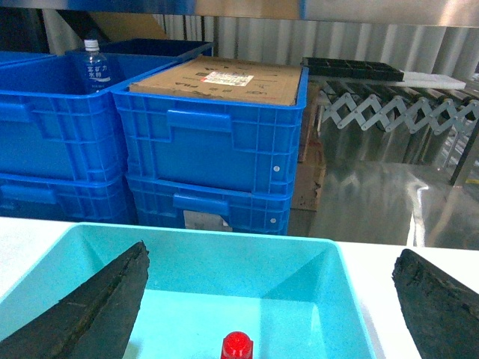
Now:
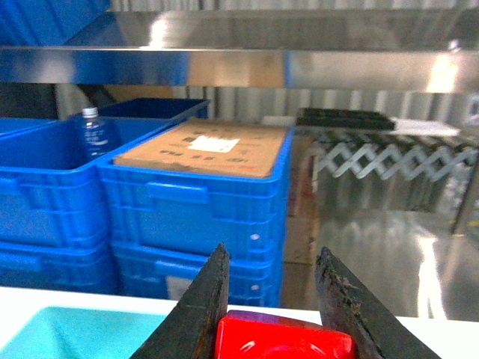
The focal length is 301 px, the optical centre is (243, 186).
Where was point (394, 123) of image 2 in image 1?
[400, 74]
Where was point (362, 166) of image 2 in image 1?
[366, 118]
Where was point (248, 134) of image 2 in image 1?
[261, 71]
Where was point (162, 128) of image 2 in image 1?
[169, 64]
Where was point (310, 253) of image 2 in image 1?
[316, 199]
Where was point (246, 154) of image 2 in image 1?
[265, 88]
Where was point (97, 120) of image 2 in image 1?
[99, 55]
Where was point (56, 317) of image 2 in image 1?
[88, 235]
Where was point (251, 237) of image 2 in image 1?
[273, 168]
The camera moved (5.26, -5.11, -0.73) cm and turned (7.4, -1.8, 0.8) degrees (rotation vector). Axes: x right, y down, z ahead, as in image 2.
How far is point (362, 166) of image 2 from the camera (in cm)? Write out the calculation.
In image 1: (366, 118)
Lens distortion: small
Corrected for the turn = (366, 118) rotated by (-7.4, 1.8, -0.8) degrees = (374, 156)
Shift in x = 374 - 362 = 12 px
Pixels from centre = 374 - 243 = 131 px
Depth = (focal length · move right - pixels from centre · move ahead) / shift = (301 · 5.26 - 131 · (-0.73)) / 12 = (1583.26 - (-95.63)) / 12 = 1678.89 / 12 = 139.9 cm
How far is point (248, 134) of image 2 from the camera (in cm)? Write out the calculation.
In image 1: (261, 71)
Lens distortion: small
Corrected for the turn = (261, 71) rotated by (-7.4, 1.8, -0.8) degrees = (268, 113)
Shift in y = 113 - 134 = -21 px
Pixels from centre = 113 - 186 = -73 px
Depth = (focal length · move down - pixels from centre · move ahead) / shift = (301 · (-5.11) - (-73) · (-0.73)) / (-21) = (-1538.11 - 53.29) / (-21) = -1591.4 / (-21) = 75.8 cm
